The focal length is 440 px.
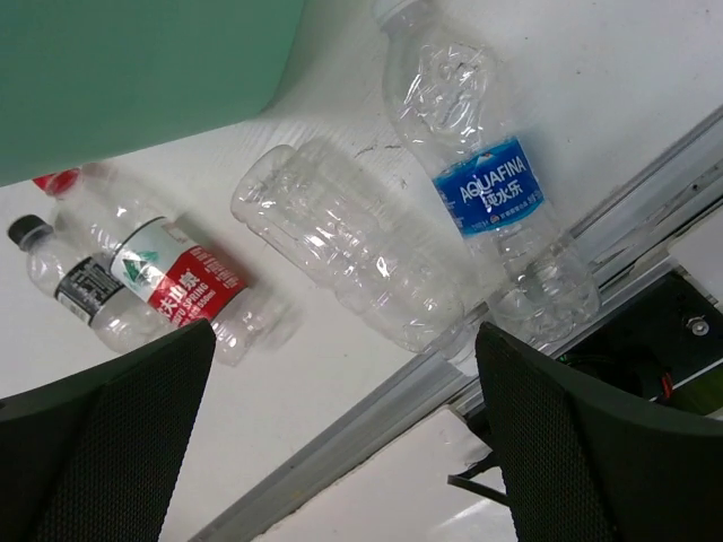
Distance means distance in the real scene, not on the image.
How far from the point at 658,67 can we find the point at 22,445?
0.327 metres

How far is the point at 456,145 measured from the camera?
300mm

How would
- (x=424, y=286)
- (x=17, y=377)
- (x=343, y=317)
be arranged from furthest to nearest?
(x=17, y=377) → (x=343, y=317) → (x=424, y=286)

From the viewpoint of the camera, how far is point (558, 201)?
0.297 m

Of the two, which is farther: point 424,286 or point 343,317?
point 343,317

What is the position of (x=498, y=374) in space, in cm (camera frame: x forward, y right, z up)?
(12.3, 3.8, -2.7)

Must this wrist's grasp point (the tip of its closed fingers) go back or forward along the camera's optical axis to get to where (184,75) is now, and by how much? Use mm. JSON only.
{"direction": "forward", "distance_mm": 72}

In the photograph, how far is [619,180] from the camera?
11.12 inches

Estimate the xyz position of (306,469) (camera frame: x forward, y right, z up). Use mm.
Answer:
(467, -58, -203)

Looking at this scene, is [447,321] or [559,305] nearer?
[559,305]

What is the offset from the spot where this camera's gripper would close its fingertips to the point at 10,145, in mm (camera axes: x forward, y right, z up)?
(4, -117, 63)

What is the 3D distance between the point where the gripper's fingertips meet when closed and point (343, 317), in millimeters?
231

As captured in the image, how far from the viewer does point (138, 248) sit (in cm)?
34.0

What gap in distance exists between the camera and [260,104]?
30.9cm

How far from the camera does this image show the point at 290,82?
31.2 centimetres

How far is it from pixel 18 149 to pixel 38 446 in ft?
0.442

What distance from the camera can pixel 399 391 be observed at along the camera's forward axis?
39.4 centimetres

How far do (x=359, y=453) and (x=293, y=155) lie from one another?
0.290 meters

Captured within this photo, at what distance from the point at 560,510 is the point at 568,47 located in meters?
0.267

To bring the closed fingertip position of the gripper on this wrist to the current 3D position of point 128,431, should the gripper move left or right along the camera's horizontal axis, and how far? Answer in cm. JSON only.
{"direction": "left", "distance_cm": 4.5}

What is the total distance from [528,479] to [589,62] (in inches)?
10.10

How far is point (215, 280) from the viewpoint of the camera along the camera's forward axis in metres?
0.347

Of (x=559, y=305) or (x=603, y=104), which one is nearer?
(x=603, y=104)

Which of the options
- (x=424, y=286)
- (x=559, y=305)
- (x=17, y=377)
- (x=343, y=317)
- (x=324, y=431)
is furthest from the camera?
(x=17, y=377)

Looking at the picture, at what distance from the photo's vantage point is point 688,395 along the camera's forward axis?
0.323 meters

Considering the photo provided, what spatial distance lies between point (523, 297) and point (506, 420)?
0.686 feet

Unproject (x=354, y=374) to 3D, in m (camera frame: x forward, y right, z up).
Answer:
(0.400, -0.007, -0.087)
